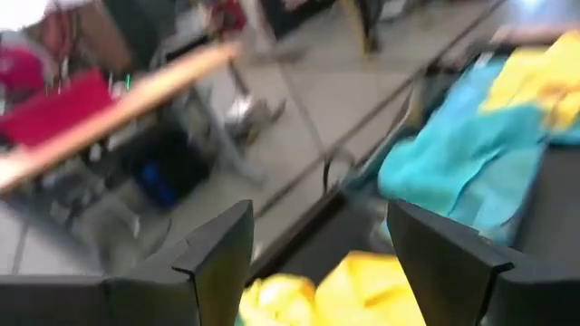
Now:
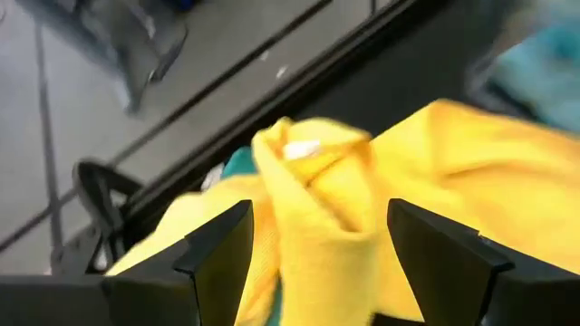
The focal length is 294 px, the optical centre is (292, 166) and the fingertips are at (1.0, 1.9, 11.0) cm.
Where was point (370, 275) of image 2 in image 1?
out of view
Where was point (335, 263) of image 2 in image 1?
out of view
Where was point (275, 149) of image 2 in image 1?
[254, 300]
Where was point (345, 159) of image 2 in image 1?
[296, 299]
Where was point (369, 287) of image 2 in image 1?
out of view
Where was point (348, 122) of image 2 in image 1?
[296, 274]
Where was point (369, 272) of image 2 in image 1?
out of view
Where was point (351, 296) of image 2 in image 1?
out of view
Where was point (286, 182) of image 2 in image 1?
[258, 318]
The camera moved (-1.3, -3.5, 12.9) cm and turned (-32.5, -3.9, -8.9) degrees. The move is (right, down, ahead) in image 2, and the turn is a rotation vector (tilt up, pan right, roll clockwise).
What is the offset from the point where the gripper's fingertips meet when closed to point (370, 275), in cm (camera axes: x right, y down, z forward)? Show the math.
In image 1: out of view, so can't triangulate
Depth ≈ 15.5 cm
Right of the camera = (x − centre x) × depth / focal length = (370 − 292) × 15.5 / 294 = 4.1 cm
Down from the camera = (y − centre y) × depth / focal length = (275 − 166) × 15.5 / 294 = 5.7 cm
From the fingertips = (right, down, depth) − fingertips = (4.1, 5.7, 15.5) − (1.0, 1.9, 11.0) = (3.1, 3.8, 4.5) cm
Is that point where the fingertips would close? no
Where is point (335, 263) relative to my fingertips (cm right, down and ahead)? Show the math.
In image 1: out of view, so can't triangulate
Depth ≈ 14.6 cm
Right of the camera = (x − centre x) × depth / focal length = (335 − 292) × 14.6 / 294 = 2.1 cm
Down from the camera = (y − centre y) × depth / focal length = (263 − 166) × 14.6 / 294 = 4.8 cm
From the fingertips = (right, down, depth) − fingertips = (2.1, 4.8, 14.6) − (1.0, 1.9, 11.0) = (1.1, 2.9, 3.6) cm
Is that point where the fingertips would close? no
